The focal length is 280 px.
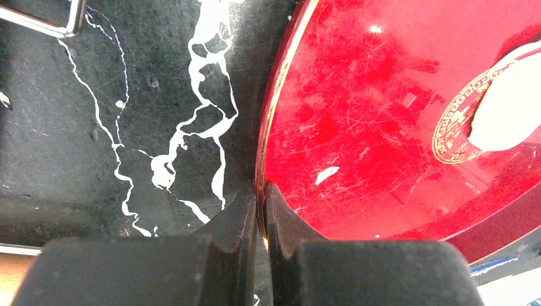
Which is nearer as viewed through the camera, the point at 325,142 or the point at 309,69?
the point at 309,69

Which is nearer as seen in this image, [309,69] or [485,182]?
[309,69]

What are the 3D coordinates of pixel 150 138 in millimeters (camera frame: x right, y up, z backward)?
(-50, 8, -120)

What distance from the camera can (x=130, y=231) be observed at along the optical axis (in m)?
0.148

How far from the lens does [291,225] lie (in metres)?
0.087

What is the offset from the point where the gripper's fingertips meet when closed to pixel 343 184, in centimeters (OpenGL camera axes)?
(4.9, 0.0, -1.6)

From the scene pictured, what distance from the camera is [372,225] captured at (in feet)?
0.651

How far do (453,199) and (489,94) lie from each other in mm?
91

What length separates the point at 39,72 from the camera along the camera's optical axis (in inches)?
3.73

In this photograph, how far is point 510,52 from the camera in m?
0.141

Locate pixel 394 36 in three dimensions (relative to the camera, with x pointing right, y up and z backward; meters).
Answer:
(0.055, 0.051, -0.117)

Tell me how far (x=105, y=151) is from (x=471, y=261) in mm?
279

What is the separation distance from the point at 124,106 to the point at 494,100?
0.644ft

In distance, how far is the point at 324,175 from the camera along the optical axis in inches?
6.13

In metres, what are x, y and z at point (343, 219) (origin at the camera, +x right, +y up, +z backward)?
(0.052, -0.043, -0.184)

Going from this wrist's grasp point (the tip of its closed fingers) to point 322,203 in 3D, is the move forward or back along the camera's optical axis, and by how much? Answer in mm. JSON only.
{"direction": "forward", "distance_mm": 19}

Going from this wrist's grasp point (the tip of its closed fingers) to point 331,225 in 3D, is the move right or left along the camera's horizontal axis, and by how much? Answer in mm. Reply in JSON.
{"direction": "right", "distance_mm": 46}

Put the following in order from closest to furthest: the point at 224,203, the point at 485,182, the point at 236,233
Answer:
the point at 236,233 < the point at 224,203 < the point at 485,182

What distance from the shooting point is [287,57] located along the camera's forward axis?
0.101m

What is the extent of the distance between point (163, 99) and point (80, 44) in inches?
1.27

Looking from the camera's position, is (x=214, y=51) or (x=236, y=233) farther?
(x=214, y=51)

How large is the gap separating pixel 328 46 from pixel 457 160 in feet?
0.442

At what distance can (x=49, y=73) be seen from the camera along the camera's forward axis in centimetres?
9.6

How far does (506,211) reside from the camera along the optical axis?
227mm

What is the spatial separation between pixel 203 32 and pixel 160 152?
0.185 feet

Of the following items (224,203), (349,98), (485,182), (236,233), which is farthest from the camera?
(485,182)

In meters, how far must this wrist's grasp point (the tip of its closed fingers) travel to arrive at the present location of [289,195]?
0.017
